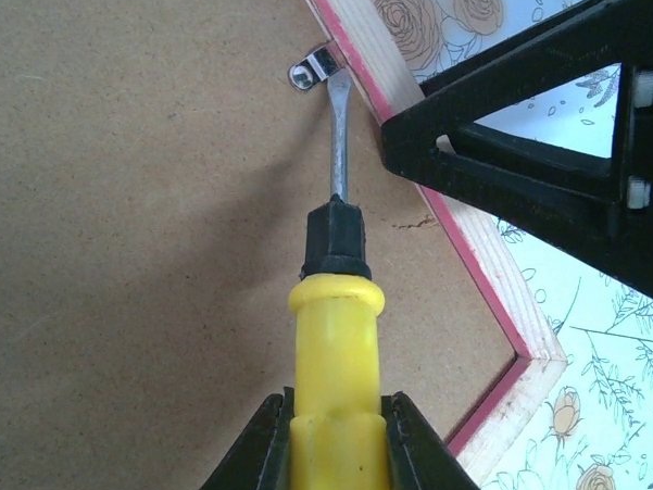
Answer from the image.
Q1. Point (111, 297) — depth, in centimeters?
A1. 10.0 centimeters

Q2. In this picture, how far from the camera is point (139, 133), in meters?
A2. 0.106 meters

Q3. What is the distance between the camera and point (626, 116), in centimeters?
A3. 8.9 centimeters

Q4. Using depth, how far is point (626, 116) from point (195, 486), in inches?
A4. 4.7 inches

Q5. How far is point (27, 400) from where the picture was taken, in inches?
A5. 3.6 inches

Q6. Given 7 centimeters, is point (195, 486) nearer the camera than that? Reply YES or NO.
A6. NO

